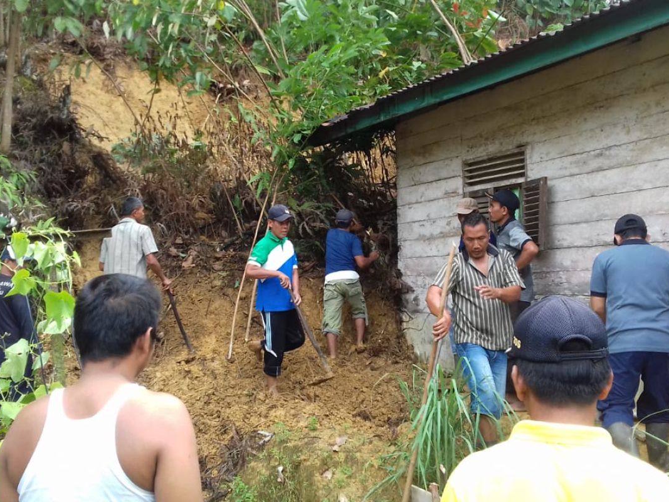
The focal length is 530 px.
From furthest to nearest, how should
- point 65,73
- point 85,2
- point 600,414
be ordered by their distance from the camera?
1. point 65,73
2. point 85,2
3. point 600,414

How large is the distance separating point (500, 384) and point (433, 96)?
279 cm

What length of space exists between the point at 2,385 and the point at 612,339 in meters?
3.46

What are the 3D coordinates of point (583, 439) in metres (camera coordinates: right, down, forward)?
(0.53, 0.40, 1.15)

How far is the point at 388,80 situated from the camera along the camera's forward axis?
6991 mm

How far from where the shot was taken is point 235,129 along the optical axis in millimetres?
7934

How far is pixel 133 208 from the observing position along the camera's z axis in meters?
5.49

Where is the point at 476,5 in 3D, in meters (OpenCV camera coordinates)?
(1.87, -3.21, 7.01)

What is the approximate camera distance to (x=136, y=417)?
1.37 m

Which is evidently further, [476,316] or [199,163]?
[199,163]

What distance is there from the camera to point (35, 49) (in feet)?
32.9

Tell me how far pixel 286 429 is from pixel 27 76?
26.5 ft

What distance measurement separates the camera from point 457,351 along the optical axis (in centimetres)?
381

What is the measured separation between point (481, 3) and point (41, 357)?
6.83 meters

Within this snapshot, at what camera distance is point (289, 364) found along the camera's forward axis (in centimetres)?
586

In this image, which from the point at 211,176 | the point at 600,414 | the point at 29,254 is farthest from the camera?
the point at 211,176

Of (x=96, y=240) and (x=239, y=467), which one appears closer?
(x=239, y=467)

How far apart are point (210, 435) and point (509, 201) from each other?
340 centimetres

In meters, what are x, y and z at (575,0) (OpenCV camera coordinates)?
(3.73, -3.88, 8.33)

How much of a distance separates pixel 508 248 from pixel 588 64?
1.67 m

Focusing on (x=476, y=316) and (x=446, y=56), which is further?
(x=446, y=56)

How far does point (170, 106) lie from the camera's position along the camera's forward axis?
11381 millimetres

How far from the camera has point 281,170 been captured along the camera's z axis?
692 centimetres
